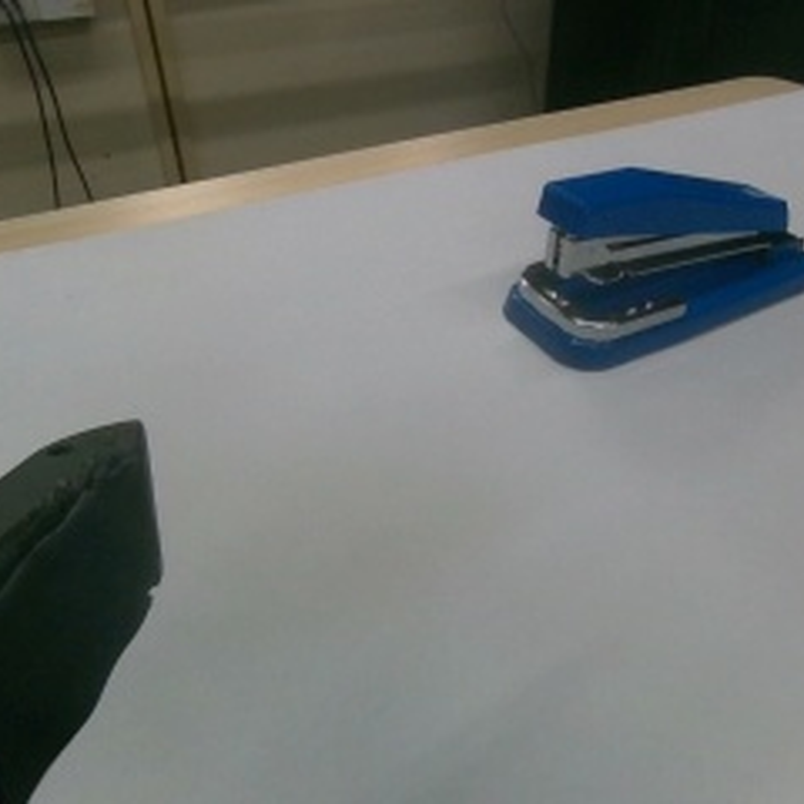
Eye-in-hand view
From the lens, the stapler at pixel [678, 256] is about 277 millimeters away.
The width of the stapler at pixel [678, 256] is 67 millimeters.
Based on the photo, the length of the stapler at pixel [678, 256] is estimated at 115 millimeters.
